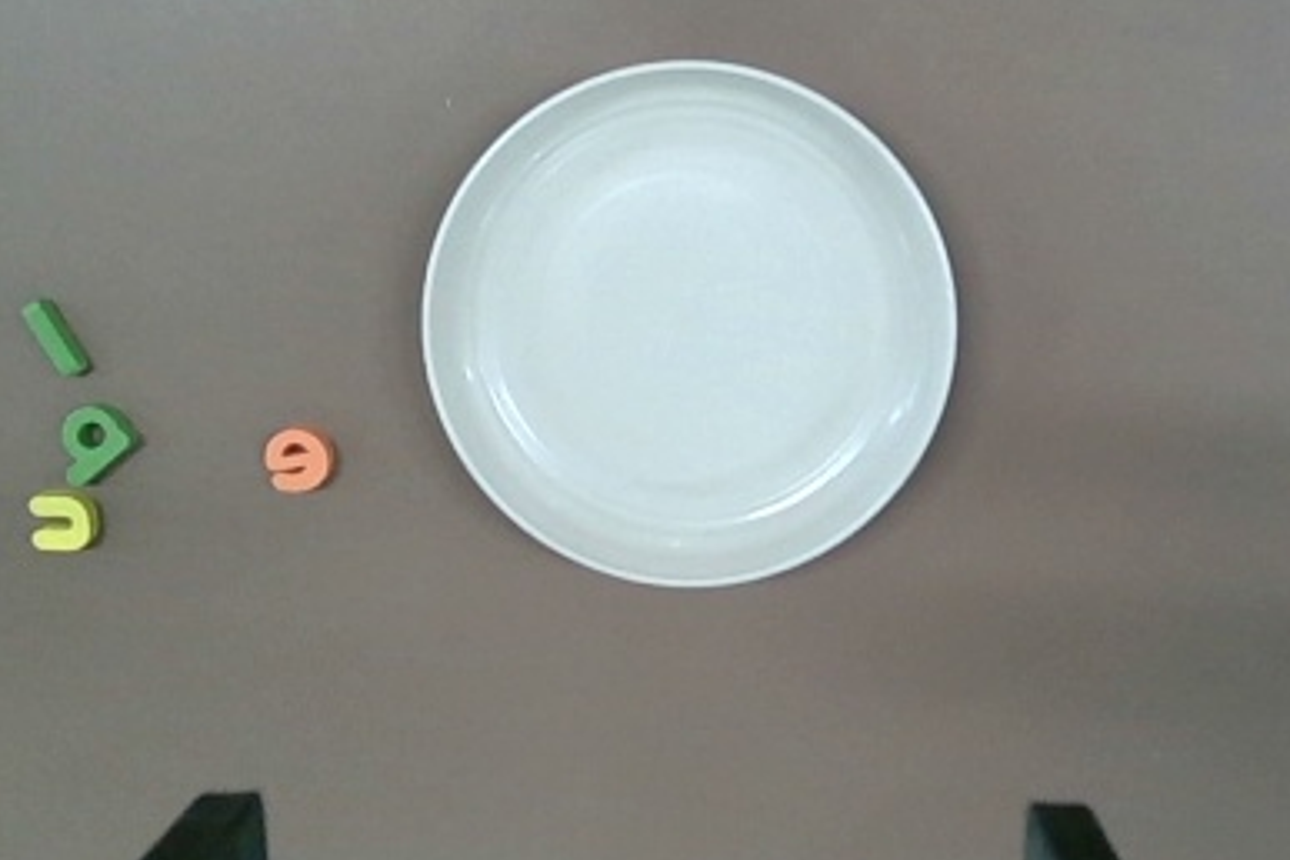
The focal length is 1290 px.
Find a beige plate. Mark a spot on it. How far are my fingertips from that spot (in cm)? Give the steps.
Where the fingertips would meet: pixel (656, 831), depth: about 16.4 cm
Beige plate: pixel (691, 325), depth: about 50.0 cm
Ahead = object depth - fingertip depth = 50.0 - 16.4 = 33.6 cm
Right of the fingertips: about -0.9 cm
Down from the fingertips: about -7.4 cm
Total distance = sqrt(ahead^2 + right^2 + down^2) = sqrt(33.6^2 + (-0.9)^2 + (-7.4)^2) = 34.4 cm
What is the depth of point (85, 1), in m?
0.487
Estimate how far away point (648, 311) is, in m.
0.499
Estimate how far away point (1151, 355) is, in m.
0.503
